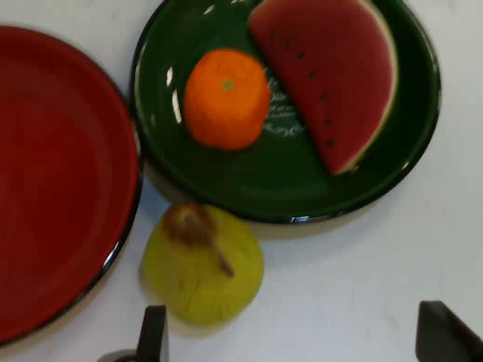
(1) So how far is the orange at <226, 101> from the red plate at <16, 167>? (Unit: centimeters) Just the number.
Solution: 16.4
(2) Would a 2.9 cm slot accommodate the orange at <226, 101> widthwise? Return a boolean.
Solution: false
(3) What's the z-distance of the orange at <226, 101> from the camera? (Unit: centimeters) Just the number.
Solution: 38.8
